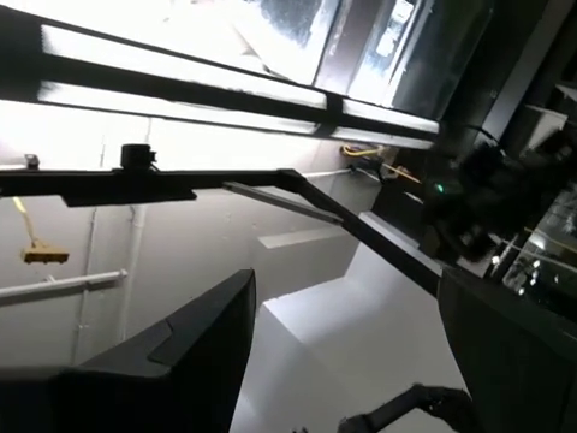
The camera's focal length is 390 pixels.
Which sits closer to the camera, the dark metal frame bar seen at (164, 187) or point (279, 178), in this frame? the dark metal frame bar seen at (164, 187)
